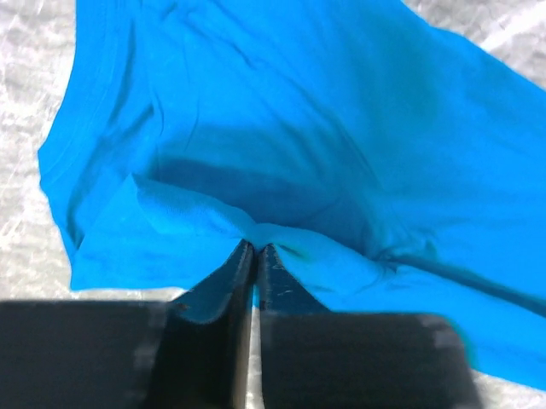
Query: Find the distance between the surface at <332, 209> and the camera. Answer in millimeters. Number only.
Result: 226
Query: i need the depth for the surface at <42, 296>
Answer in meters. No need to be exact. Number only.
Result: 0.28
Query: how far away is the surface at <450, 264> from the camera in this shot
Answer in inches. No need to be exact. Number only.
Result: 10
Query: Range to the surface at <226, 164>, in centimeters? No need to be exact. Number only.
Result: 21
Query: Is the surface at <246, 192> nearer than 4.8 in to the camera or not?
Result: no
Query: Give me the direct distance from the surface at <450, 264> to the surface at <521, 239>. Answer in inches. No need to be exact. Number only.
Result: 2
